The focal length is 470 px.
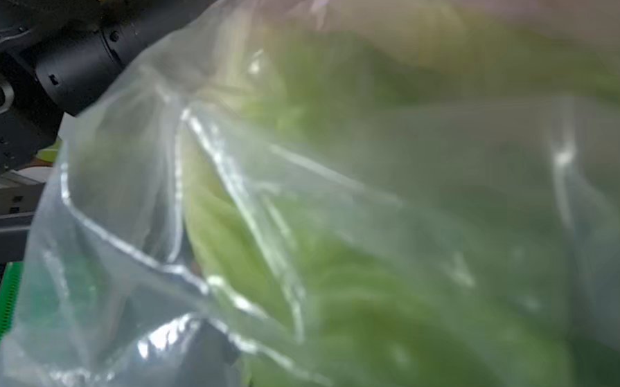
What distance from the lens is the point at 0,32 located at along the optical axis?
0.765 feet

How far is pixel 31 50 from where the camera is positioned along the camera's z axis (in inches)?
9.87

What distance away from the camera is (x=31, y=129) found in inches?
10.36

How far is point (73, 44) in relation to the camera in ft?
0.815

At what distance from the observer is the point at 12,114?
0.254 m
